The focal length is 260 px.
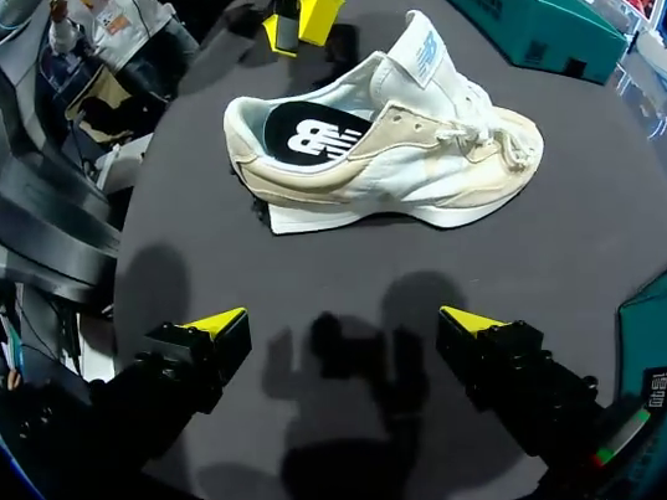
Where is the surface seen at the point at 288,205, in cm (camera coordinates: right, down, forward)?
(-3.7, -3.6, 21.0)

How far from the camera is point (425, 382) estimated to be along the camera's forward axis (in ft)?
0.619

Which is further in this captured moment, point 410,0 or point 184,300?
point 410,0

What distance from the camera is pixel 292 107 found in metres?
0.178

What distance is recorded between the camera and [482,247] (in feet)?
0.699

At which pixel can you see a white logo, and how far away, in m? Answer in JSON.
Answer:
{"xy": [314, 135], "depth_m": 0.186}

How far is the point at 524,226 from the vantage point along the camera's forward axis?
21.0cm

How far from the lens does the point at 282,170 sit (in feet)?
0.546

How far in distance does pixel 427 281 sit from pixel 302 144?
15.0 cm

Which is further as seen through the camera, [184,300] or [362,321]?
[184,300]

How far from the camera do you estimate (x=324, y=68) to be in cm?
31.5

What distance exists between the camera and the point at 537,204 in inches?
8.39

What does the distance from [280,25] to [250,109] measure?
80 mm

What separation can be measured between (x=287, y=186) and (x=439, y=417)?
223 millimetres

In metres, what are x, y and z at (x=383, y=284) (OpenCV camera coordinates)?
(0.042, 0.030, 0.219)

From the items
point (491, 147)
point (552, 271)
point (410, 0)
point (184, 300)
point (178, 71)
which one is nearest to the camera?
point (491, 147)

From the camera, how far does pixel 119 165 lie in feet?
2.146

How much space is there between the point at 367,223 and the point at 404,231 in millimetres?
35

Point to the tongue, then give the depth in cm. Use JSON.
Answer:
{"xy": [421, 51], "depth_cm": 10.5}
